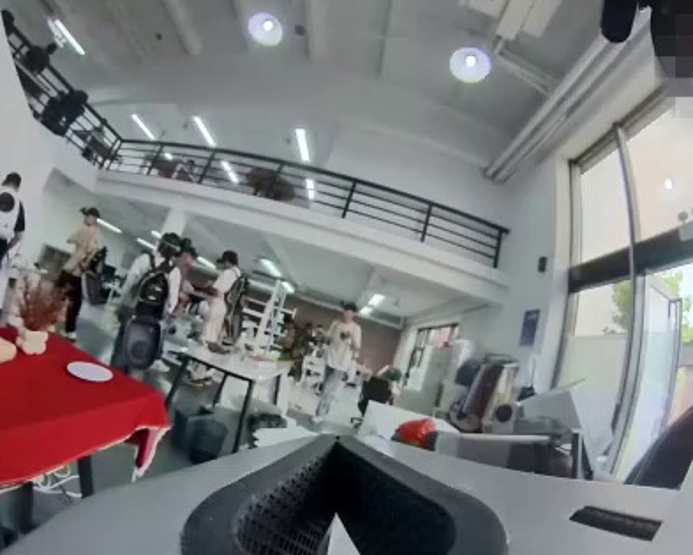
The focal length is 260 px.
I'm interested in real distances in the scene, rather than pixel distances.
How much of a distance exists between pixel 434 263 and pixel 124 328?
3789 mm

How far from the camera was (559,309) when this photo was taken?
2.643 metres

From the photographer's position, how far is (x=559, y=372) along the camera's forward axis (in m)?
2.394

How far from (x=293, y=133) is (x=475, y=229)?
11.275 feet

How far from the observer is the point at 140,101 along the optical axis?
4.042 meters

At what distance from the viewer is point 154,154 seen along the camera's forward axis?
425.5 centimetres

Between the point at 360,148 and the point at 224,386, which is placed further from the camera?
the point at 360,148

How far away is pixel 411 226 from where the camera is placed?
4098 millimetres

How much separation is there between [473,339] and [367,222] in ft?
8.379

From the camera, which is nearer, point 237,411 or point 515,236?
point 237,411

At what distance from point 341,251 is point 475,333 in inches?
101.12

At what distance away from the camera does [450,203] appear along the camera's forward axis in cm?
419.8

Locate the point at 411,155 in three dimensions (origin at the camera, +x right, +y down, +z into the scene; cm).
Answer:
(112.1, -209.2, 439.2)

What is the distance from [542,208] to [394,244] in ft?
7.153

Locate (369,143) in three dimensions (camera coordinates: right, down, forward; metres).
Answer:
(0.409, -2.315, 4.415)

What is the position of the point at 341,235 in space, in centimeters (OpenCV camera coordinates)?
(-7.2, -61.0, 382.6)

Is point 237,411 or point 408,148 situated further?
point 408,148

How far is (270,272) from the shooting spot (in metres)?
5.212

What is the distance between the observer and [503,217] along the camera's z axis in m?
4.195

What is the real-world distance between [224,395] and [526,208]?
4.897m

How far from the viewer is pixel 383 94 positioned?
4.314 metres
